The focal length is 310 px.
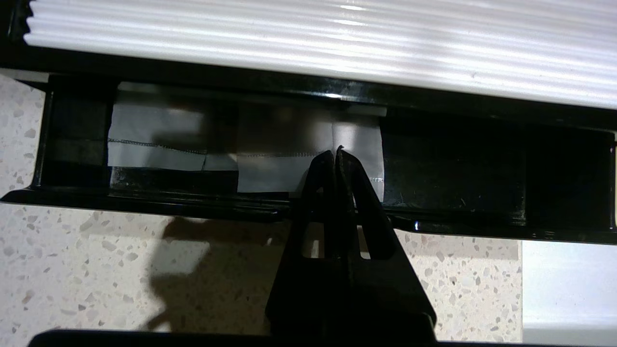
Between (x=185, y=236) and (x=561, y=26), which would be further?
(x=185, y=236)

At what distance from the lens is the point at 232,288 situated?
15.0 cm

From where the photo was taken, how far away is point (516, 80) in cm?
9.4

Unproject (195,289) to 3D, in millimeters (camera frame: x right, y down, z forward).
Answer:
(-53, 54, 149)

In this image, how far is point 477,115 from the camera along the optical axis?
9.7 centimetres

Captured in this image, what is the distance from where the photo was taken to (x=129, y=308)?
0.15m

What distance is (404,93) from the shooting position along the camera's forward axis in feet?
0.31

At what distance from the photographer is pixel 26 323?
0.14 m

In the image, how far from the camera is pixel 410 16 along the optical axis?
0.307 feet

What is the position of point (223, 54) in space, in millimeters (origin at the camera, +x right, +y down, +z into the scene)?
(-25, -36, 91)

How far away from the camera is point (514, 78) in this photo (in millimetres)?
94

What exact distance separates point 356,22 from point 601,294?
0.39m

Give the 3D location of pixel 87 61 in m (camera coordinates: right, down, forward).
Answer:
(-0.063, -0.033, 0.089)

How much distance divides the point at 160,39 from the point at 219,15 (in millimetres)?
19

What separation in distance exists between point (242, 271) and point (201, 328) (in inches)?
1.27

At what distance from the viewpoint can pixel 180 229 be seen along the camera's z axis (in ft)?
0.49

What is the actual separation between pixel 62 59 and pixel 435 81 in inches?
4.26

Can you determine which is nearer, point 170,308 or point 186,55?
point 186,55

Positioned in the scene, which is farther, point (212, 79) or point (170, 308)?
point (170, 308)

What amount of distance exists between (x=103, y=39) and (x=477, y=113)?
114 millimetres

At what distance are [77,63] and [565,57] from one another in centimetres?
14.4
